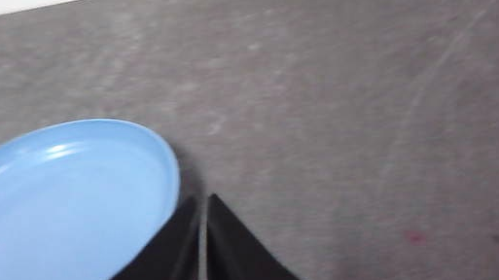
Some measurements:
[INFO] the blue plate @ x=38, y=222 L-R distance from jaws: 11.5 cm left.
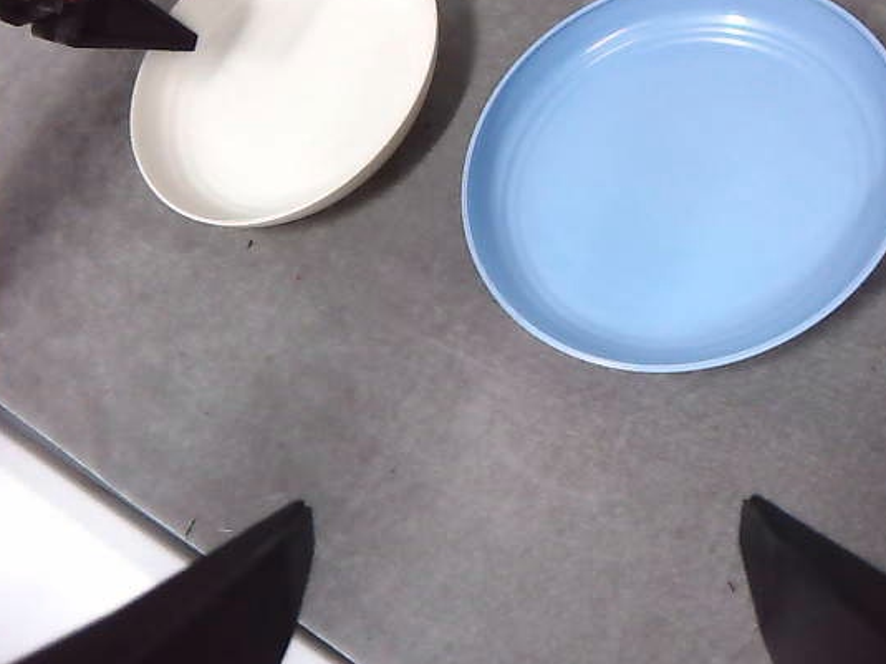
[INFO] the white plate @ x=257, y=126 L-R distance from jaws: 15.9 cm left.
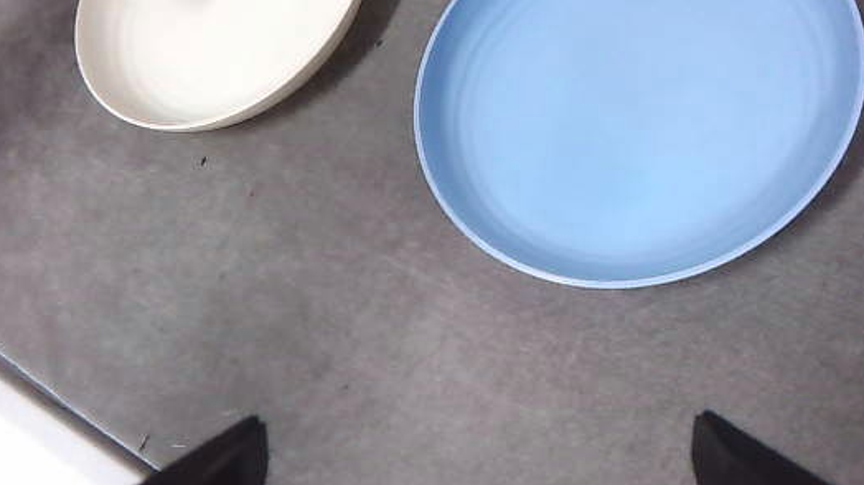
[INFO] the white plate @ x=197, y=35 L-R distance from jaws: 17.2 cm left.
